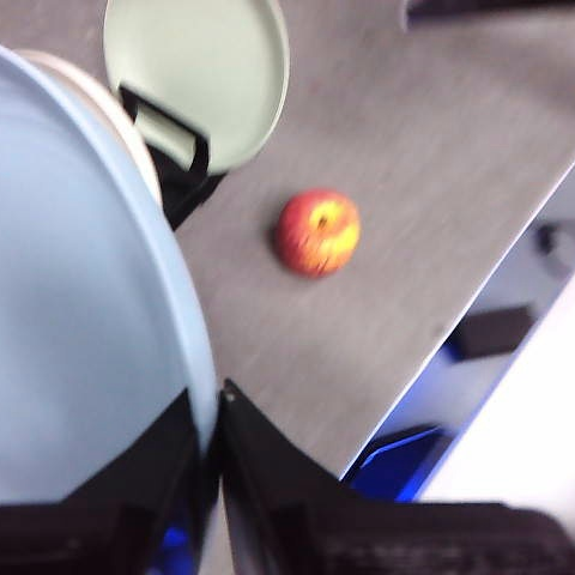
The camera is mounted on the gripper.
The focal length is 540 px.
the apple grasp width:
7.3 centimetres
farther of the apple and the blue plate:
the apple
